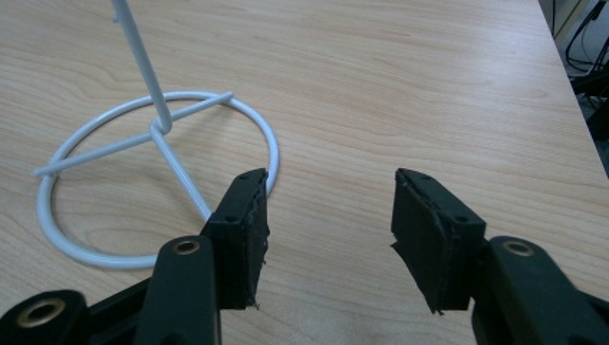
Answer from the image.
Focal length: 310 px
Find the distance between the spot at pixel column 62, row 26 and the camera.
[A] 1.445 meters [B] 3.129 meters [C] 0.668 meters [D] 0.308 meters
D
For the log: distance between the spot at pixel column 62, row 26 and the spot at pixel column 348, row 120?
[A] 0.306 meters [B] 0.168 meters
A
Say which is more distant from the camera: the spot at pixel column 300, row 22 or the spot at pixel column 69, row 95.
[A] the spot at pixel column 69, row 95 [B] the spot at pixel column 300, row 22
B
Based on this photo, what's the distance between the spot at pixel column 300, row 22 and the spot at pixel column 26, row 163?
[A] 0.258 meters [B] 0.412 meters
A
Under 0.42 meters from the camera, the spot at pixel column 348, row 120?
[A] Yes [B] No
A
Estimate the distance that separates the spot at pixel column 269, row 263 and the spot at pixel column 69, row 95.
[A] 0.069 meters [B] 0.120 meters [C] 0.207 meters
C
